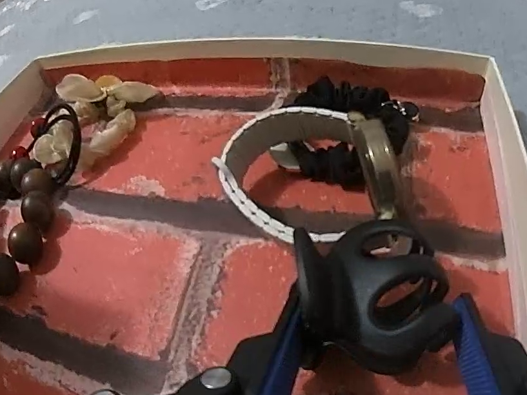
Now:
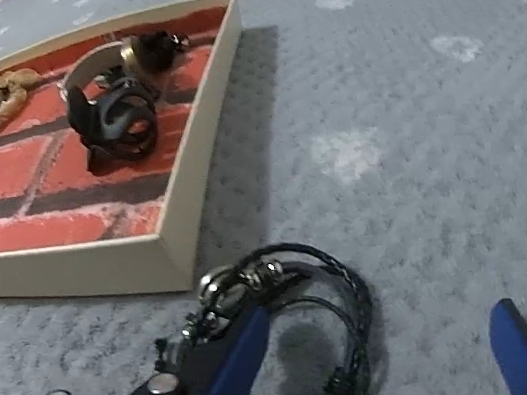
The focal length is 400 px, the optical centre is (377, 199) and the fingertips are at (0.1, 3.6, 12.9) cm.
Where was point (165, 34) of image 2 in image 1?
[385, 96]
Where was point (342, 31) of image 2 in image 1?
out of view
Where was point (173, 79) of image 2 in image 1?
[411, 186]
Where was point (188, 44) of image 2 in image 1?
[418, 120]
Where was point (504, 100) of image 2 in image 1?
out of view
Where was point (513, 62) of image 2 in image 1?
out of view
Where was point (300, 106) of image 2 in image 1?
out of view
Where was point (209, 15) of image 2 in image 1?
[445, 77]
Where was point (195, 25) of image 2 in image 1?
[422, 86]
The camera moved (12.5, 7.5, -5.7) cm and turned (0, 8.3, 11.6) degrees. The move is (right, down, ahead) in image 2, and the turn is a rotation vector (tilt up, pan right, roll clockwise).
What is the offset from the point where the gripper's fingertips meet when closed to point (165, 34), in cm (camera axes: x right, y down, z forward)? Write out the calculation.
In image 1: (385, 96)
Lens distortion: too large to triangulate
Depth by eye ≈ 25.0 cm
Right of the camera ≈ -15.9 cm
Down from the camera ≈ -12.4 cm
Offset = (right, down, depth) - fingertips = (-15.9, -12.4, 25.0) - (0.1, 3.6, 12.9) = (-16.0, -16.0, 12.1) cm
Would closing now pinch that exact spot? no
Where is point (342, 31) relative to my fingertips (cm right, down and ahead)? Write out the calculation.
In image 1: out of view, so can't triangulate
Depth by eye ≈ 28.2 cm
Right of the camera ≈ -2.6 cm
Down from the camera ≈ -12.7 cm
Offset = (right, down, depth) - fingertips = (-2.6, -12.7, 28.2) - (0.1, 3.6, 12.9) = (-2.7, -16.3, 15.3) cm
Would closing now pinch that exact spot? no
